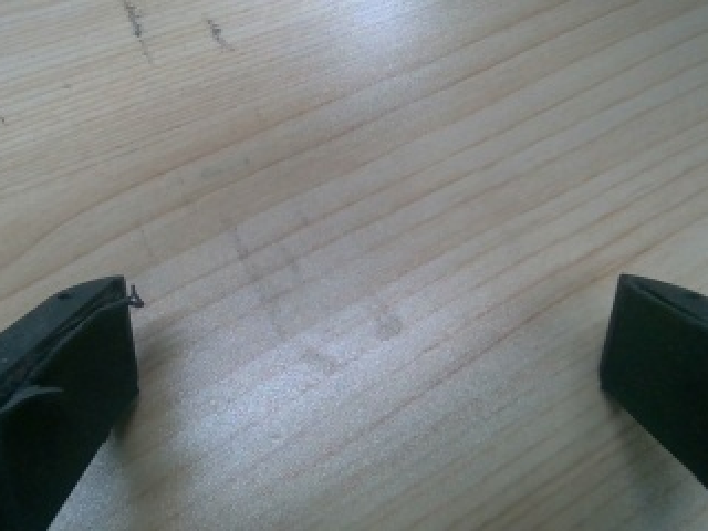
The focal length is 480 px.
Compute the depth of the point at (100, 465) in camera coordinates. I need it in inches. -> Roughly 3.5 inches from the viewpoint.
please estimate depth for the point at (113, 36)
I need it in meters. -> About 0.138 meters.
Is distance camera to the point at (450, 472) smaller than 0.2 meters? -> Yes.
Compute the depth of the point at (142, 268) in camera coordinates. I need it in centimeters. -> 10.6 centimeters, roughly.
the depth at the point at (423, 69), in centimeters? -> The point at (423, 69) sits about 13.9 centimeters away.
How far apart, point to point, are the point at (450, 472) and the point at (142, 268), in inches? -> roughly 3.1 inches
